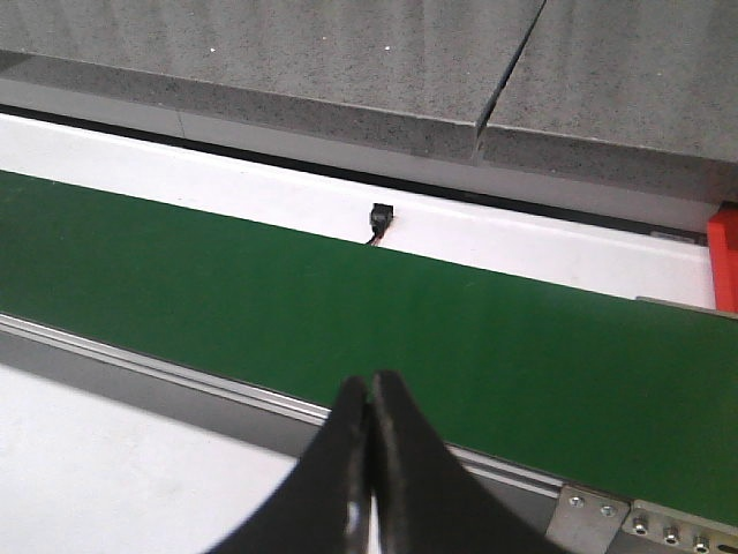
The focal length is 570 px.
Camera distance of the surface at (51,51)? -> 27.1in.
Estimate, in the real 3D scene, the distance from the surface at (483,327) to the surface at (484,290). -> 1.4in.
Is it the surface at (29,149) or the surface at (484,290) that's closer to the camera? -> The surface at (484,290).
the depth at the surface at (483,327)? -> 14.9in.
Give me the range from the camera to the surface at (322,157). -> 25.2in.
